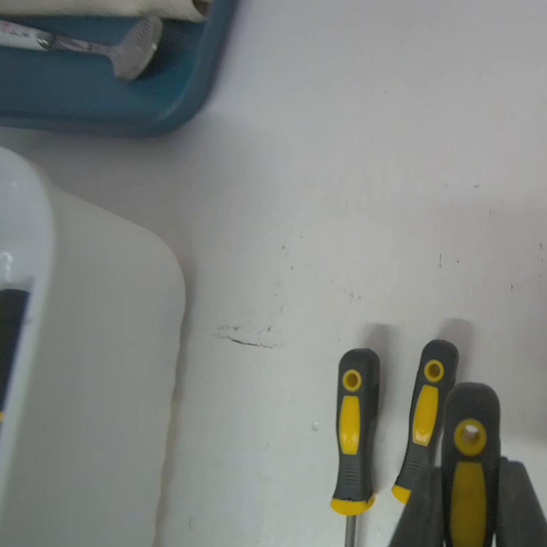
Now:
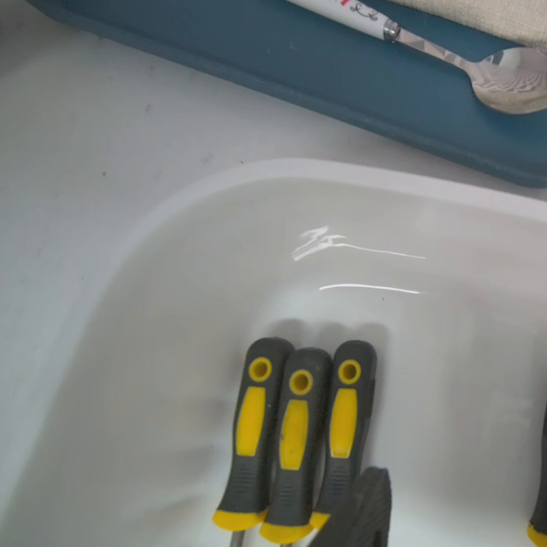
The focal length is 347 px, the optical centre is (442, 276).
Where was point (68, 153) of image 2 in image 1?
out of view
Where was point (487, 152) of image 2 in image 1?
[125, 118]
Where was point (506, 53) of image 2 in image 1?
[129, 29]
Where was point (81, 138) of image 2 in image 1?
out of view
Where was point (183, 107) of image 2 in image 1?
out of view
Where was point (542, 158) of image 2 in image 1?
[167, 110]
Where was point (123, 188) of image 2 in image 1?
out of view
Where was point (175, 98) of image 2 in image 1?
out of view
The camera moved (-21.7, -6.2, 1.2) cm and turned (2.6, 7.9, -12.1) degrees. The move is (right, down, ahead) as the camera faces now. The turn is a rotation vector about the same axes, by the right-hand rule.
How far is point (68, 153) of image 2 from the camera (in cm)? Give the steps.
Match in image 1: out of view, so can't triangulate
Estimated depth ≈ 16.7 cm
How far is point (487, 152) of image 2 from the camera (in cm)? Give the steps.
Match in image 1: (125, 118)
Lens distortion: small, but non-square pixels can throw off triangulation
Estimated depth ≈ 17.3 cm
